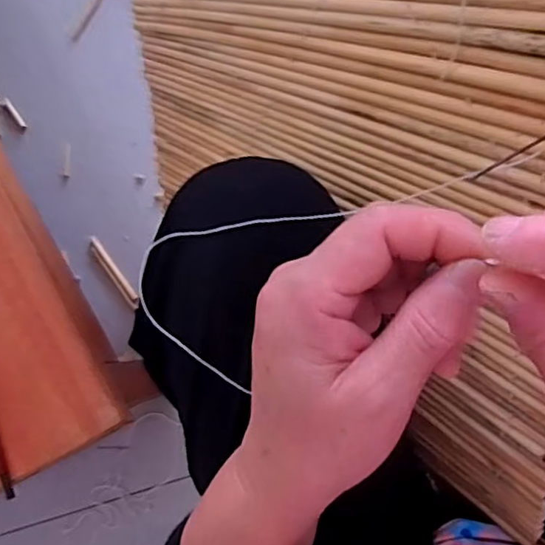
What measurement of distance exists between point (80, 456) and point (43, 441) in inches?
9.37

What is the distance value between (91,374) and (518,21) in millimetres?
414

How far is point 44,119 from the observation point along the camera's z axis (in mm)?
798

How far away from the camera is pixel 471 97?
25.8 centimetres

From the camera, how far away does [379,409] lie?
181 millimetres

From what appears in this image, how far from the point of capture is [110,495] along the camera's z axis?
2.417ft

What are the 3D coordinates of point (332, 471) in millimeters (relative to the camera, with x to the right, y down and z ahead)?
(22, 72, 192)

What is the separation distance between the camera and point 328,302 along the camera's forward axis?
184mm

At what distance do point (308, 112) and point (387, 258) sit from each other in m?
0.23

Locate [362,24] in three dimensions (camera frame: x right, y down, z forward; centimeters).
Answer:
(4.6, -11.8, 31.1)

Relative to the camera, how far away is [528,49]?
22.3 cm

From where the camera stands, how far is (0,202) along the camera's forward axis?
532 mm

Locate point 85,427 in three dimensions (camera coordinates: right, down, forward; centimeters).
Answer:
(-16.5, 14.1, 49.4)

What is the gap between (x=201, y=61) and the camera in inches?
20.40

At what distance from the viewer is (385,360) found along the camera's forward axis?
0.18 metres
